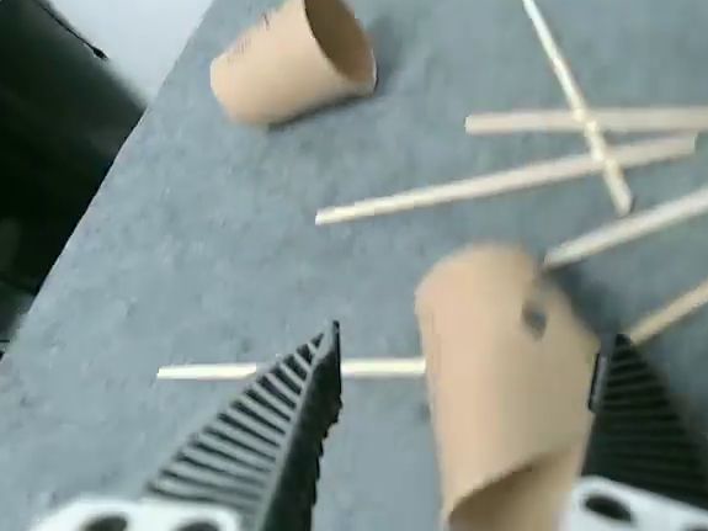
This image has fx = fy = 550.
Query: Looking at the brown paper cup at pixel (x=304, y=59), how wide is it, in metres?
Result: 0.063 m
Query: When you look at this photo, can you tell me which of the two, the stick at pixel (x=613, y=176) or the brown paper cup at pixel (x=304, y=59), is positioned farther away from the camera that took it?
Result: the brown paper cup
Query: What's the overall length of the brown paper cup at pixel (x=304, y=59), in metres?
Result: 0.104 m
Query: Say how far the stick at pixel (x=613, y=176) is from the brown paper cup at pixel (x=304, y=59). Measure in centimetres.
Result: 18.7 cm
